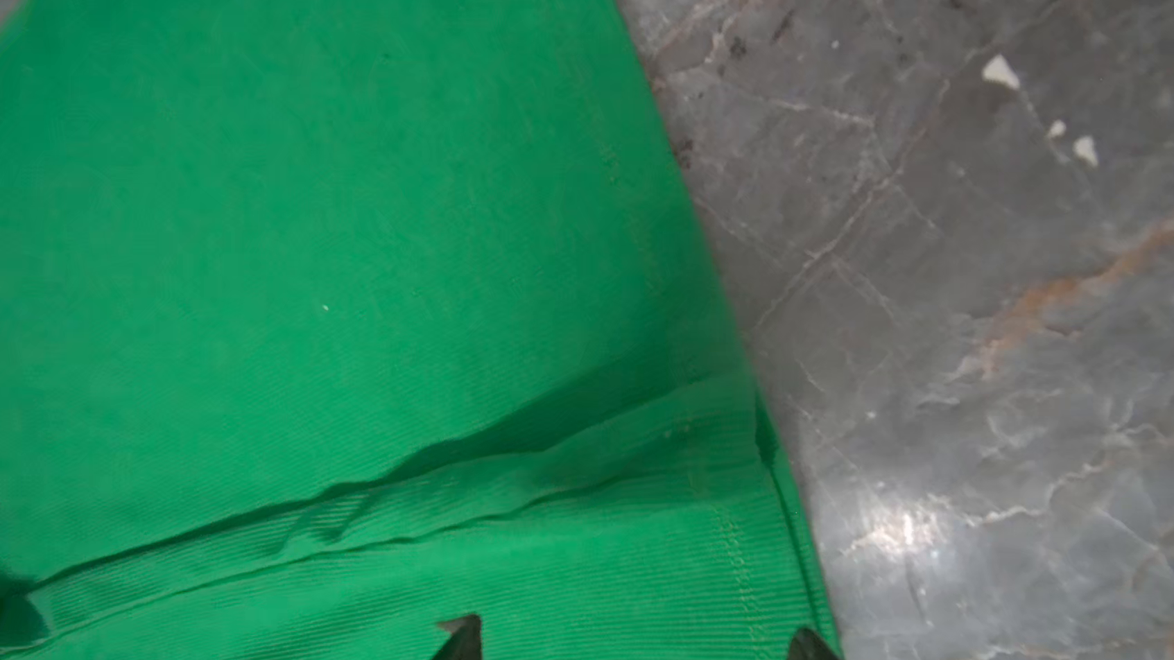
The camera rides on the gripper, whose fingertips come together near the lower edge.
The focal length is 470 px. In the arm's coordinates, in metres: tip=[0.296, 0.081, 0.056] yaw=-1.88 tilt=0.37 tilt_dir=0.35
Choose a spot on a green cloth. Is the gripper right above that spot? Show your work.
Green cloth: at (381, 394)
Going straight down, the gripper lands at: (670, 535)
Gap right in the picture ~ -0.092 m
Gap up in the picture ~ 0.036 m
Picture right, in the arm's axes = (cos(yaw), sin(yaw)) = (cos(-1.88), sin(-1.88)) = (-0.304, -0.953)
Picture up, in the arm's axes = (-sin(yaw), cos(yaw)) = (0.953, -0.304)
Move = gap right * picture right + gap up * picture up = -0.092 * (-0.304, -0.953) + 0.036 * (0.953, -0.304) = (0.062, 0.077) m
Target = tip + move = (0.296, 0.081) + (0.062, 0.077) = (0.358, 0.158) m
Length of the move = sqrt(0.062**2 + 0.077**2) = 0.099 m
Lined up (within 0.02 m)? 0.099 >= 0.02, so no
